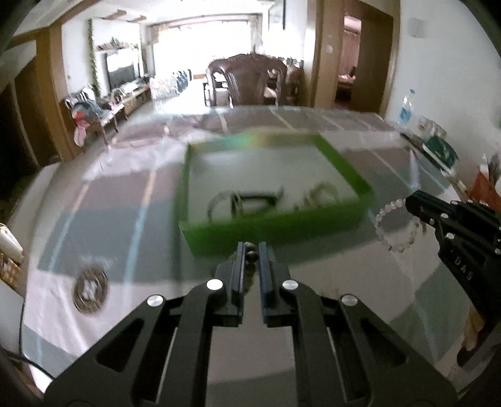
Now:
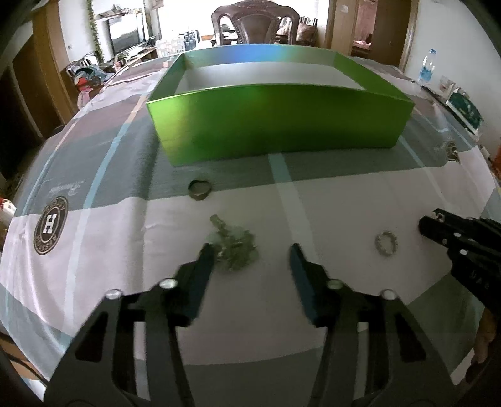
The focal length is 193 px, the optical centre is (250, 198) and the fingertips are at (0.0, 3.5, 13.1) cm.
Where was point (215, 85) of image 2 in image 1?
[218, 183]
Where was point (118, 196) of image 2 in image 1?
[155, 278]
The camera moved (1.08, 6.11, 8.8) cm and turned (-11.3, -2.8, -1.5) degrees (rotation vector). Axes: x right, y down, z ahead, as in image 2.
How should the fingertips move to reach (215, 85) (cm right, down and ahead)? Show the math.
In image 1: (218, 183)
Lens distortion: too large to triangulate
Depth by eye ≈ 26.9 cm
Right of the camera ≈ -5.6 cm
Down from the camera ≈ -18.3 cm
From the fingertips = (right, down, depth) - fingertips = (-5.6, -18.3, 26.9) - (0.0, 3.5, 13.1) = (-5.6, -21.8, 13.8) cm
If I closed now, would that point be between the fingertips? no
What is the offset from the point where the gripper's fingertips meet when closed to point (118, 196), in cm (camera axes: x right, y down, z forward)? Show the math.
In image 1: (155, 278)
Lens distortion: too large to triangulate
Depth by eye ≈ 15.7 cm
Right of the camera ≈ -13.0 cm
Down from the camera ≈ -0.2 cm
From the fingertips = (right, down, depth) - fingertips = (-13.0, -0.2, 15.7) - (0.0, 3.5, 13.1) = (-13.0, -3.7, 2.6) cm
If I closed now, would that point be between the fingertips? no
